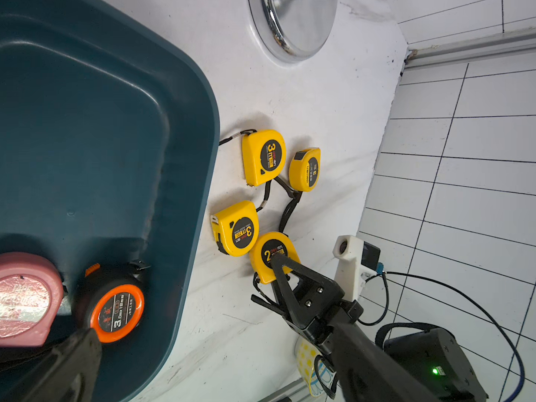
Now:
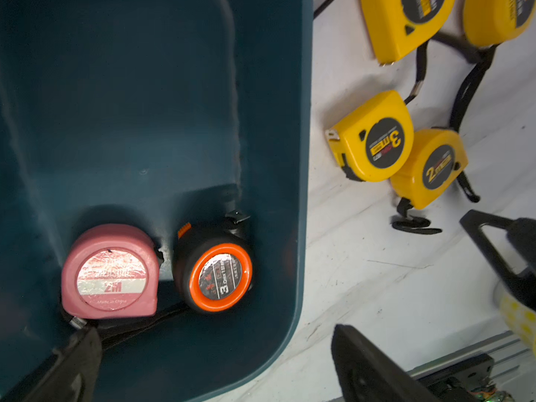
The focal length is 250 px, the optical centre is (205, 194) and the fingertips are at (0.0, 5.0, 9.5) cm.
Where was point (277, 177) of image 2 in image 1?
[176, 241]
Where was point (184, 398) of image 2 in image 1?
out of view
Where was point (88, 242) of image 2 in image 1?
[2, 266]
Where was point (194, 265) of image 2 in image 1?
[99, 299]
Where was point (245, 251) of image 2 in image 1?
[141, 292]
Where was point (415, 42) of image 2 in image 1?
[264, 179]
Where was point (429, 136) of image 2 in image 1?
[266, 233]
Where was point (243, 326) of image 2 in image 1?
[125, 357]
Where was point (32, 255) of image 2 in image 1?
out of view
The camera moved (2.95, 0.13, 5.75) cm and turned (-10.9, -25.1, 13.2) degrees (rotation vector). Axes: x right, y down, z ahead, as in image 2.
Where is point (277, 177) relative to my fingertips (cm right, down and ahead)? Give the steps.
Same point in image 1: (176, 241)
Lens distortion: small, but non-square pixels can throw off triangulation
Depth ≈ 14.5 cm
Right of the camera = (x - centre x) · depth / focal length = (277 - 205) · 14.5 / 250 = 4.2 cm
Down from the camera = (y - centre y) · depth / focal length = (177 - 194) · 14.5 / 250 = -1.0 cm
From the fingertips = (right, down, depth) - fingertips = (4.2, -1.0, 14.5) - (0.0, 5.0, 9.5) = (4.2, -6.0, 5.0) cm
Would closing now pinch that exact spot? no
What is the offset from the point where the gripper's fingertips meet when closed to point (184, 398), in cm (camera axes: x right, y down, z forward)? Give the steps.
Same point in image 1: out of view, so can't triangulate
Depth ≈ 15.1 cm
Right of the camera ≈ -1.3 cm
Down from the camera ≈ 11.5 cm
From the fingertips = (right, down, depth) - fingertips = (-1.3, 11.5, 15.1) - (0.0, 5.0, 9.5) = (-1.3, 6.5, 5.6) cm
Would closing now pinch that exact spot? no
